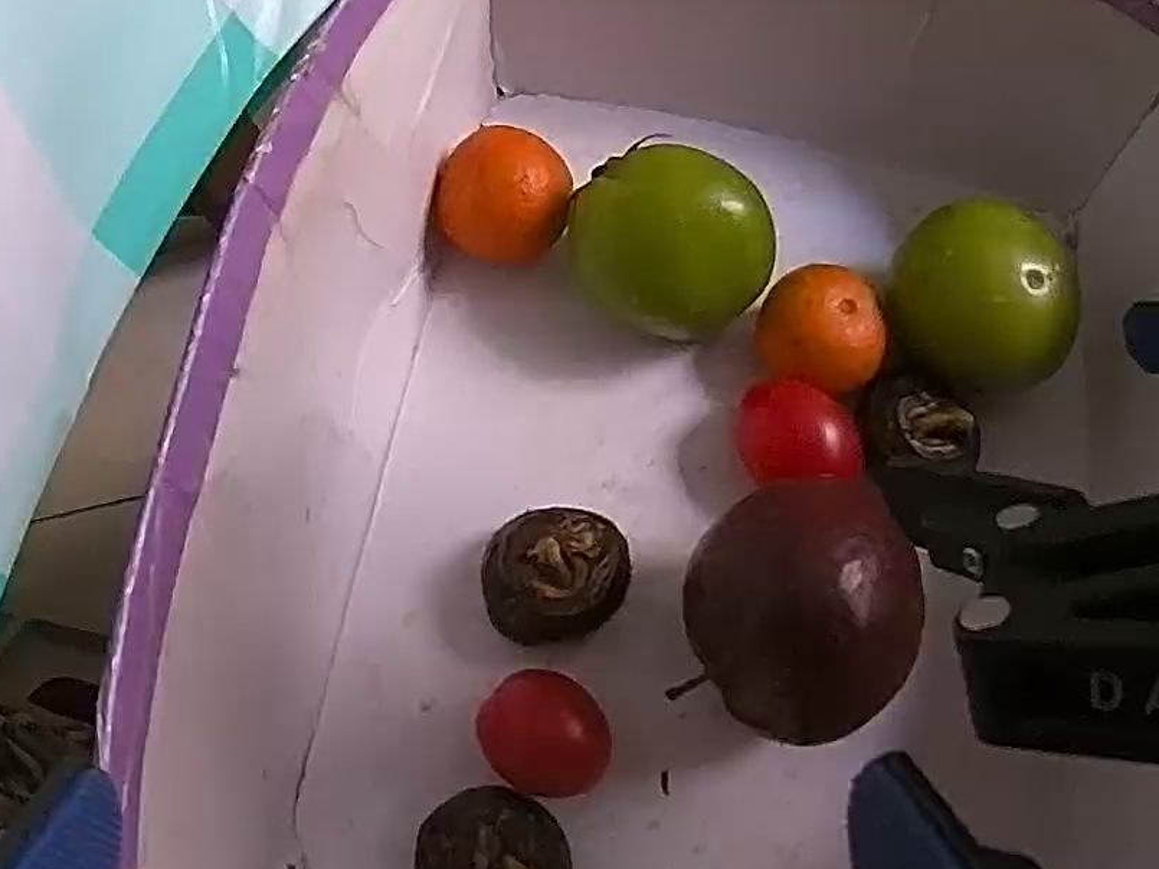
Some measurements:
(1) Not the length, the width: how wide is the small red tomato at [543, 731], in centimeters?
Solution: Best guess: 3.6cm.
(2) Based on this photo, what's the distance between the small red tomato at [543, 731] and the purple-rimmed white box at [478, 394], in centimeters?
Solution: Roughly 10.8cm.
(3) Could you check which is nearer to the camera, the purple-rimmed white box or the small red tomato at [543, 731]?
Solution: The small red tomato is the nearer one.
